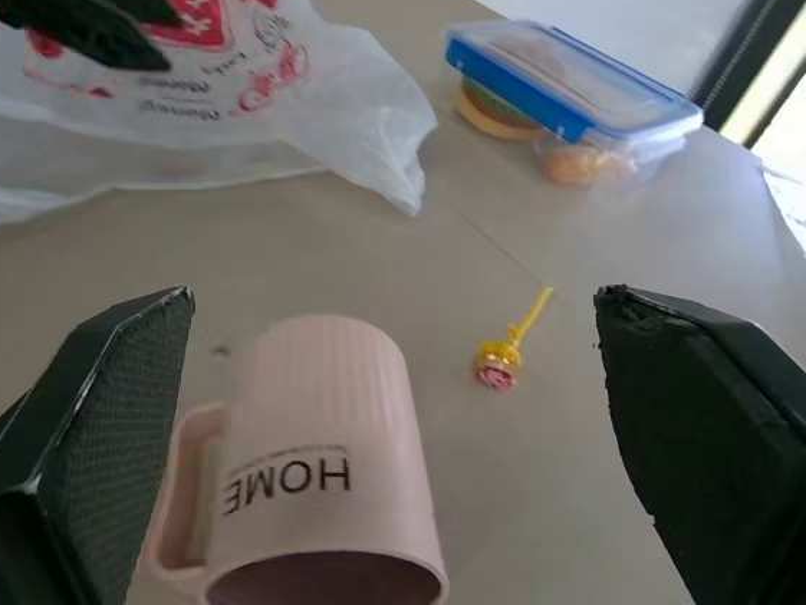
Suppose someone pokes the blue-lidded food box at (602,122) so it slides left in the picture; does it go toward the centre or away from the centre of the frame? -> Toward the centre.
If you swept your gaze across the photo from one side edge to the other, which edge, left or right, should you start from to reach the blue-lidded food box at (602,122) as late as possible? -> Left.
